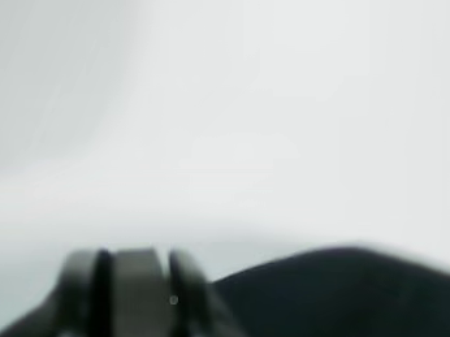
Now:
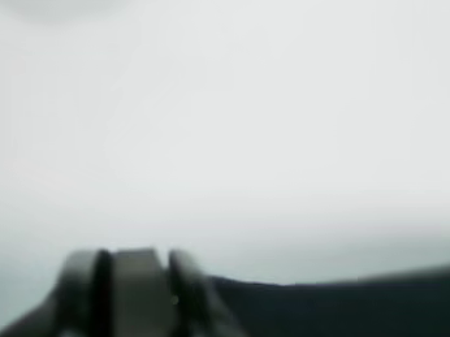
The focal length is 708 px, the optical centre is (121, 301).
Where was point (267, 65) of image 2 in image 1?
[280, 214]
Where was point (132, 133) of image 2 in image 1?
hidden
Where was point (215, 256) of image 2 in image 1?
out of view
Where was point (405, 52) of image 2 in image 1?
out of view
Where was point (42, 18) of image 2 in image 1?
out of view
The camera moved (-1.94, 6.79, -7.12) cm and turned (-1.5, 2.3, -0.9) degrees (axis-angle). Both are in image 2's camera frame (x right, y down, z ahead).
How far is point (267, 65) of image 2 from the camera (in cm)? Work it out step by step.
Same point in image 1: (280, 214)
Lens distortion: small
With the camera's turn undone = (280, 214) rotated by (1.5, -2.3, 0.9) degrees = (252, 198)
Shift in y = 198 - 65 = 133 px
Pixels from centre = 198 - 301 = -103 px
Depth = (focal length * move down - pixels from centre * move ahead) / shift = (708 * 6.79 - (-103) * (-7.12)) / 133 = (4807.32 - 733.36) / 133 = 4073.96 / 133 = 30.6 cm
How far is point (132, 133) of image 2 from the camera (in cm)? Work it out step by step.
Same point in image 1: hidden, so can't triangulate
Depth ≈ 28.5 cm
